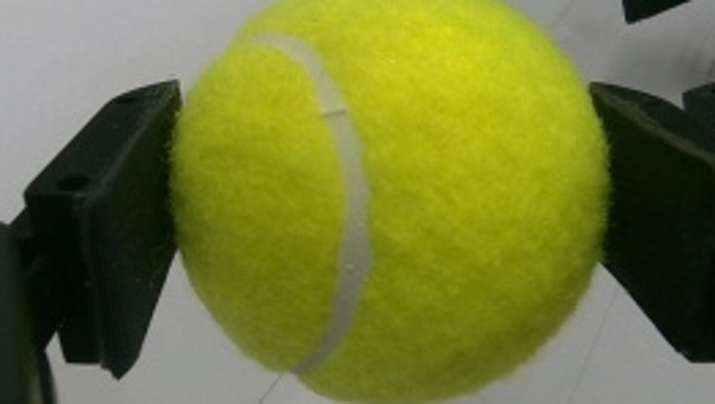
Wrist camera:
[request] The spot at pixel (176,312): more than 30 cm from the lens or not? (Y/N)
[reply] N
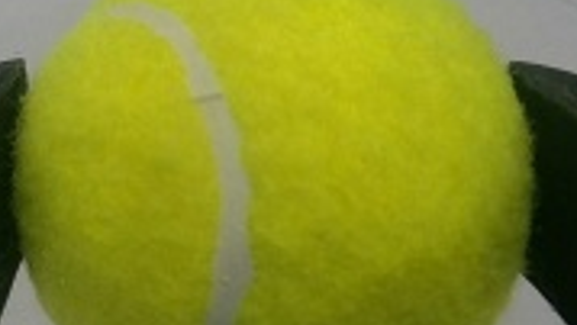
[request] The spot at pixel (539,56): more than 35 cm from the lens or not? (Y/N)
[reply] N
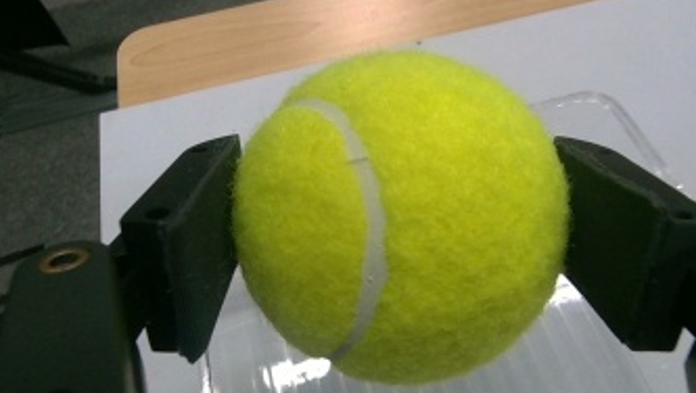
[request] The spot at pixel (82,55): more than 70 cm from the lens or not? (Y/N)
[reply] Y
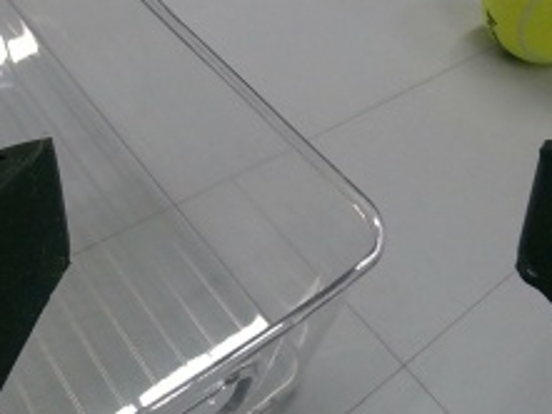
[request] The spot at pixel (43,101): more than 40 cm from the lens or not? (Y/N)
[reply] N
